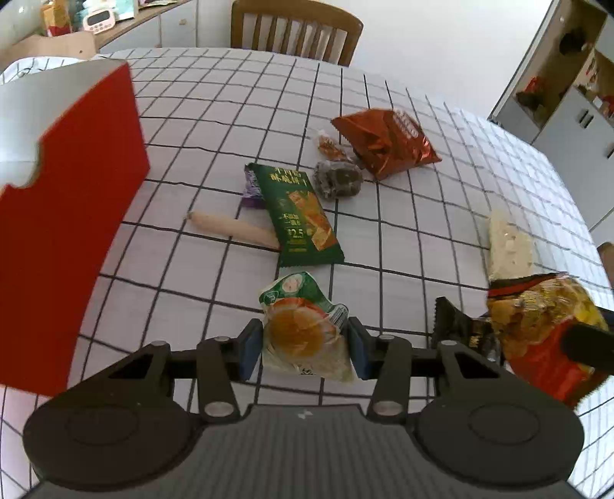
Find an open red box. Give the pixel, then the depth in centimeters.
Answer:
[65,215], 12.2 centimeters

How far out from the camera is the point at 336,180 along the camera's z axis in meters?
0.224

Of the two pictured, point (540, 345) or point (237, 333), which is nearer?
point (540, 345)

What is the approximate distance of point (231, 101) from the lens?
29.7cm

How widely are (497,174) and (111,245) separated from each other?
0.463 m

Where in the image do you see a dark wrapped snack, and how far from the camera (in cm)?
(338, 179), 22.5 cm

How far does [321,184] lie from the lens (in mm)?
235

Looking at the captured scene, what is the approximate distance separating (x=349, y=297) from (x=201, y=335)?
0.102m

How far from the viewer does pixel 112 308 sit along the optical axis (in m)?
0.160

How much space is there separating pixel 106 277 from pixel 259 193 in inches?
5.05

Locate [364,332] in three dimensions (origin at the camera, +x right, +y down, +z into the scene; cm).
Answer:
(2.7, 3.4, 12.1)

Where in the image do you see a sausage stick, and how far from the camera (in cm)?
[234, 229], 20.5 cm

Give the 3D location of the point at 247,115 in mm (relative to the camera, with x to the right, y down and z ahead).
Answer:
(-61, -154, 286)

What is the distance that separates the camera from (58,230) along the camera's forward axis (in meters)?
0.118

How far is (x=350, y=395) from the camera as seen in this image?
16.2 centimetres

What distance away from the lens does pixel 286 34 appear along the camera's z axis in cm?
79.3

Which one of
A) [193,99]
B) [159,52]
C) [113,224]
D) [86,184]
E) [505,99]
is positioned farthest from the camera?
[505,99]

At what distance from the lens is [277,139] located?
27.1cm

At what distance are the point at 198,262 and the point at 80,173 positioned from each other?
101 millimetres

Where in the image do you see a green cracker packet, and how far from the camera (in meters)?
(303, 215), 0.200 meters

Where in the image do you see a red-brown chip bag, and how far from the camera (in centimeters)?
(388,140), 24.3 centimeters

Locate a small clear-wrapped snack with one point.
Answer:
[330, 146]

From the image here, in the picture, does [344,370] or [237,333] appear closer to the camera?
[344,370]
